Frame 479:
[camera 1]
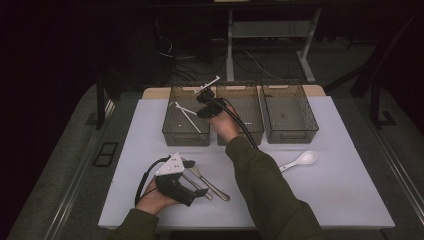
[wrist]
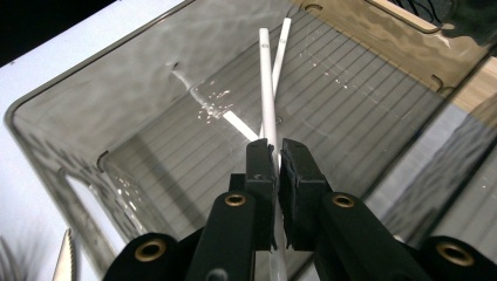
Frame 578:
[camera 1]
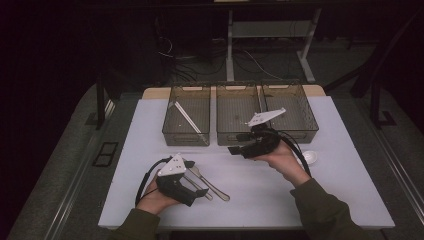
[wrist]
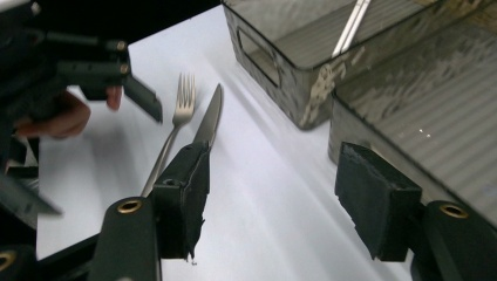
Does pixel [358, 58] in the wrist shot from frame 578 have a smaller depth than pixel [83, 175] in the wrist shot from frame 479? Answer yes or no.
No
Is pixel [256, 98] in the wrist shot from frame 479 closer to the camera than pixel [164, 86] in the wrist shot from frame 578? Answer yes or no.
Yes
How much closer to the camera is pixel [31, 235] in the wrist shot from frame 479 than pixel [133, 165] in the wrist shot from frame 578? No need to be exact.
8 cm
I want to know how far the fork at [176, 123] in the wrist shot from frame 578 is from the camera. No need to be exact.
28 cm
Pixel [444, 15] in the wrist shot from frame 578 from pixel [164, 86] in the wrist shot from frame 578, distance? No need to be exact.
30 cm
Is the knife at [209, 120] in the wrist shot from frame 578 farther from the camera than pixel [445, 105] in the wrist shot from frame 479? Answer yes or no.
Yes
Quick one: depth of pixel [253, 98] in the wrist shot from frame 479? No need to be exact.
22 cm
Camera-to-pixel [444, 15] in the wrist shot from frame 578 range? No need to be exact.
22 cm
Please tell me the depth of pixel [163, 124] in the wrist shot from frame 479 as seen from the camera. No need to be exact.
21 cm
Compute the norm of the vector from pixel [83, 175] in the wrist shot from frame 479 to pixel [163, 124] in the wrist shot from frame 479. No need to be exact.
7 cm
